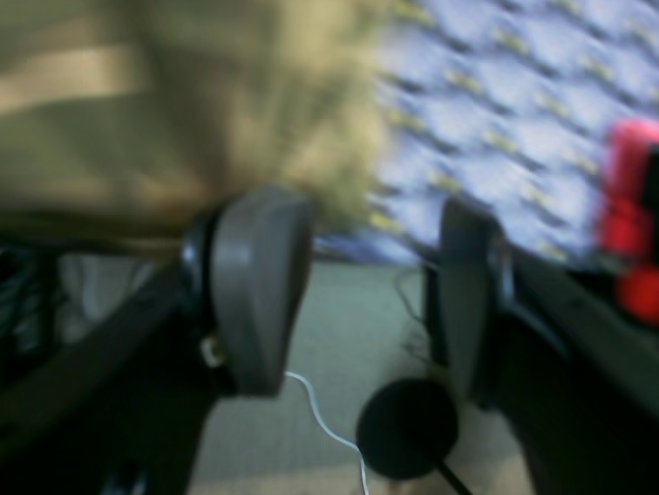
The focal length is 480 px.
Input: How far from point <452, 416> is point <406, 364>?
[A] 100 mm
[B] 162 mm
Output: B
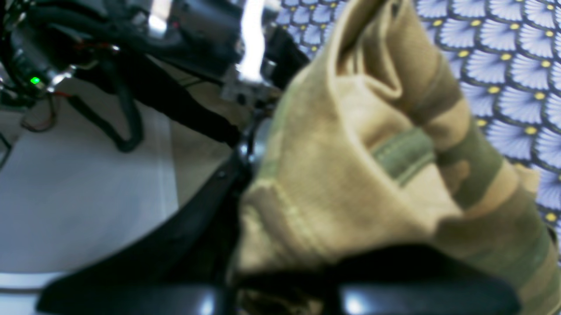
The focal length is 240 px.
Input: How far from point <467, 14> is point <516, 135>?
[A] 215 mm
[B] 422 mm
[C] 109 mm
[D] 56 mm
Output: C
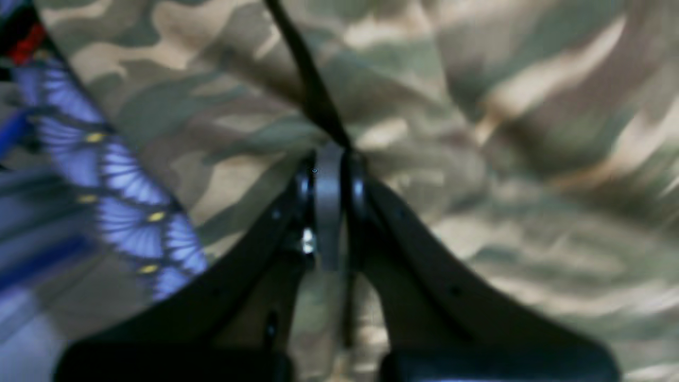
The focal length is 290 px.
Input: How far from point <257, 298> is point <671, 161>?
[A] 284 mm
[B] 534 mm
[C] 80 mm
[D] 151 mm
Output: D
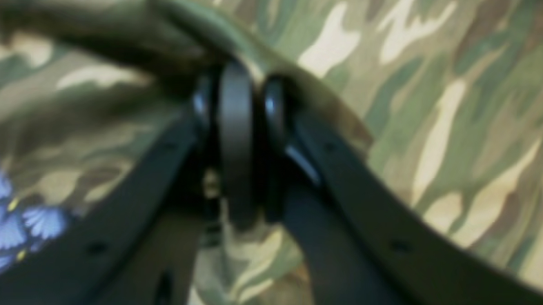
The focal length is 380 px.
Input: How far from point <39, 292> is point <328, 211>?
[A] 48 mm
[B] 26 mm
Output: A
